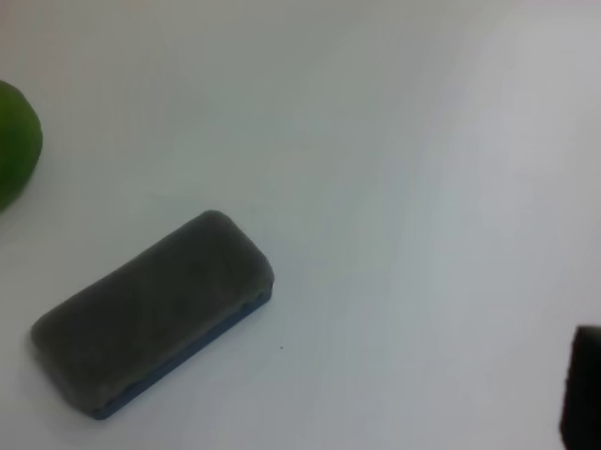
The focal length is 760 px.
Query: Say the depth of the surface at (444, 73). [inches]
Result: That's 17.3 inches.
Query: closest to cam between the surface at (231, 208) and the surface at (400, 34)?
Result: The surface at (231, 208), by the look of it.
Query: In the actual world, the surface at (523, 34) is how far from the surface at (231, 208) (inches)?
Result: About 8.1 inches apart.
Query: If I'm looking through this camera, how far away is the surface at (516, 58) (inches)?
Result: The camera is 17.6 inches from the surface at (516, 58).
Query: Next, the distance between the surface at (443, 48) and the surface at (444, 73). [inches]
Result: I'd say 0.6 inches.
Query: I want to know how far the surface at (449, 19) is from the camera. [inches]
Result: About 17.8 inches from the camera.
Query: What is the distance between the camera and the surface at (443, 48) (inches)?
Result: About 17.5 inches from the camera.
